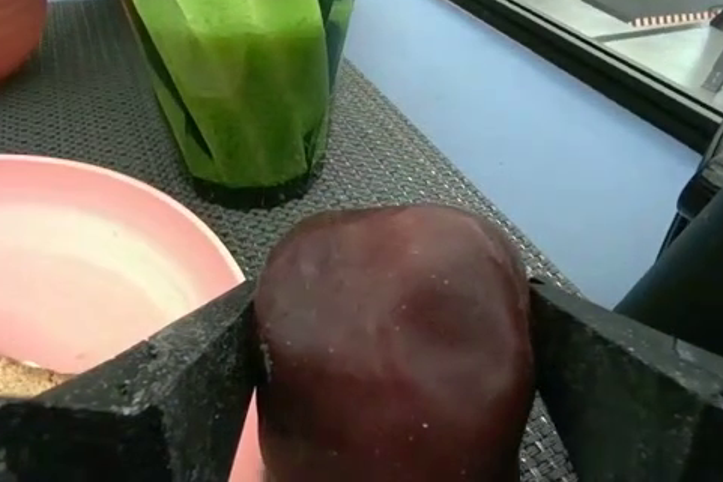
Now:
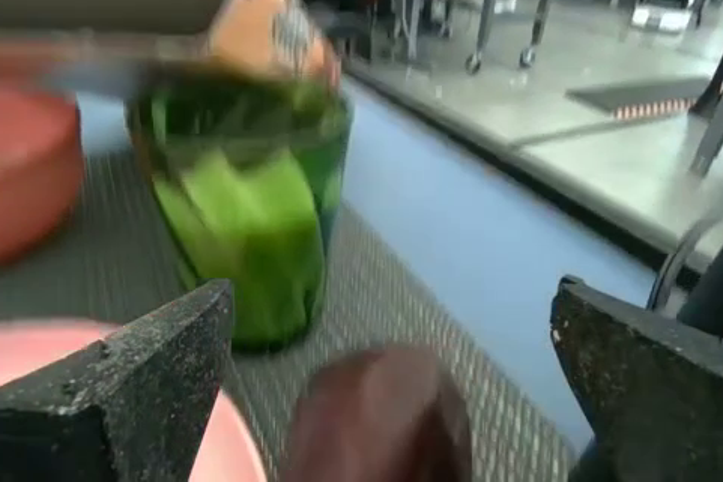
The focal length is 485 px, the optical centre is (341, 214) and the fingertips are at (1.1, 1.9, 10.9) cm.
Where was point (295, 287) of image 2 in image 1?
[295, 124]
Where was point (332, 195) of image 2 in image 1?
[343, 14]
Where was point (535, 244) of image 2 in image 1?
[562, 117]
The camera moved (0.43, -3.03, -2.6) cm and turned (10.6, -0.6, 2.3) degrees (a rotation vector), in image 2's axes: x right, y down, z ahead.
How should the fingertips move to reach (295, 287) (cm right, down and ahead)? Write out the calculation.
Match in image 1: (295, 124)
Lens distortion: small
Corrected for the turn = (295, 124) rotated by (-10.6, 0.6, -2.3) degrees = (299, 217)
Disparity in y = 217 - 287 = -70 px
Pixels from centre = 217 - 214 = 3 px
Depth = (focal length × move down - pixels from centre × move ahead) / disparity = (485 × (-3.03) - 3 × (-2.6)) / (-70) = (-1469.55 - (-7.8)) / (-70) = -1461.75 / (-70) = 20.9 cm
Right of the camera = (x - centre x) × depth / focal length = (295 - 341) × 20.9 / 485 = -2.0 cm
Down from the camera = (y - centre y) × depth / focal length = (287 - 214) × 20.9 / 485 = 3.1 cm
From the fingertips = (right, down, depth) - fingertips = (-2.0, 3.1, 20.9) - (1.1, 1.9, 10.9) = (-3.1, 1.2, 10.0) cm
Between the fingers? no
